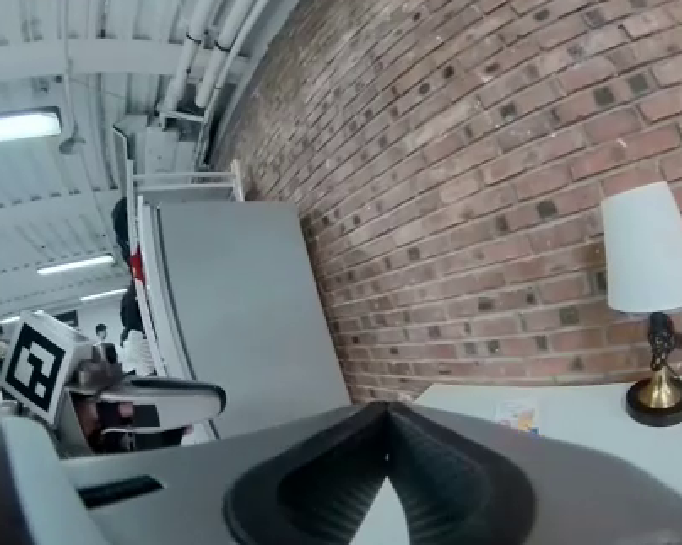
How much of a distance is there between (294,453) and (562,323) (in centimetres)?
60.7

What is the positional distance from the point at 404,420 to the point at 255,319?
80.7 cm

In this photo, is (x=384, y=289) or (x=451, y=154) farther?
(x=384, y=289)

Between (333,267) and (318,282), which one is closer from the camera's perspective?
(333,267)

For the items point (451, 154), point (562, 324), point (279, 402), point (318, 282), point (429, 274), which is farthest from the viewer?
point (318, 282)

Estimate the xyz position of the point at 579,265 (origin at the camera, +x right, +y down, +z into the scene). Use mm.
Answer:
(477, -16, 378)

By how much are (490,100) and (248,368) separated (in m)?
0.99

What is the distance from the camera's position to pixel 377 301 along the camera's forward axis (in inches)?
33.39

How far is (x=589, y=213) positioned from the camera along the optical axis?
13.74 inches

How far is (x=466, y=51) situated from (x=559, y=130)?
314 mm

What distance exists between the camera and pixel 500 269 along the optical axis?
1.692 feet

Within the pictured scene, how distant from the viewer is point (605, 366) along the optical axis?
346 millimetres

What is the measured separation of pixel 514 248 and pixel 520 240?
0.081 ft

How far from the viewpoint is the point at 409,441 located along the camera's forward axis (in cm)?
7.5

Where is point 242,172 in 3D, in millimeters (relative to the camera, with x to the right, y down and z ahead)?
(-664, -652, 1619)

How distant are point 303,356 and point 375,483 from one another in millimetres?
849

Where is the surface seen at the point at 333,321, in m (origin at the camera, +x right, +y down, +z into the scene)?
(-0.035, 0.207, 1.073)

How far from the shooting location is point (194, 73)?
134.8 cm

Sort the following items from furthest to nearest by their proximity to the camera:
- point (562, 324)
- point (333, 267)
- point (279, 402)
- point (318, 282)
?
point (318, 282) → point (333, 267) → point (279, 402) → point (562, 324)

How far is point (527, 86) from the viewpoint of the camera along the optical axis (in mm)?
388

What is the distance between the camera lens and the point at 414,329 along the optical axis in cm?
74.6

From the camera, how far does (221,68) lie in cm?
121.8

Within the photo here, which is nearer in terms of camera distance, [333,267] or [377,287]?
[377,287]
